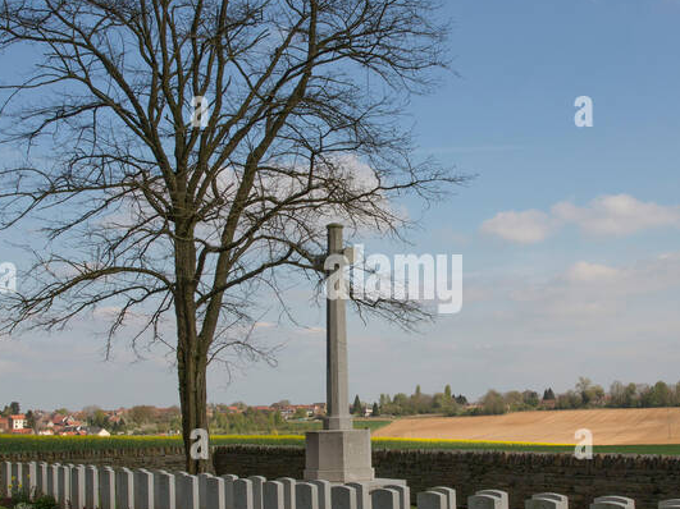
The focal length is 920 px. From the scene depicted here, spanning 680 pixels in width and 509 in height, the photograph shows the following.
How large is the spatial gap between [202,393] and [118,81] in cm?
646

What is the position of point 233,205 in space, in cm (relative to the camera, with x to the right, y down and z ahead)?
(-207, -93, 1843)

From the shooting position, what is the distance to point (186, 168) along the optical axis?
60.9 ft

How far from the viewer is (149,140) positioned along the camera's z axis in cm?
1877

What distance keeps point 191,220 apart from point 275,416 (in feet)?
74.3

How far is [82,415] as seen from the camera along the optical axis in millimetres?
40176

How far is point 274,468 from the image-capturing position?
69.6ft

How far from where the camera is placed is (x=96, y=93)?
18.7m

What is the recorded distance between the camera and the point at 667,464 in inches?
517

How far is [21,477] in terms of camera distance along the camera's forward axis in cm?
1937

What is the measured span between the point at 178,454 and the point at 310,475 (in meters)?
9.68

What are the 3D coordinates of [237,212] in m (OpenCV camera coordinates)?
(-1.98, -0.78, 18.31)

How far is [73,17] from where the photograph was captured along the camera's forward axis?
1892cm

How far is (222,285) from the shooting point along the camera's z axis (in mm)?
17773

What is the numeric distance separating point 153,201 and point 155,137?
1817 millimetres

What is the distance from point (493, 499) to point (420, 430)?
82.5 ft

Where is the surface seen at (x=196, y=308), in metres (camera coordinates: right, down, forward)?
(-2.80, 1.10, 18.30)

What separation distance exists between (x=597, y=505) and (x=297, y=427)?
2621 cm
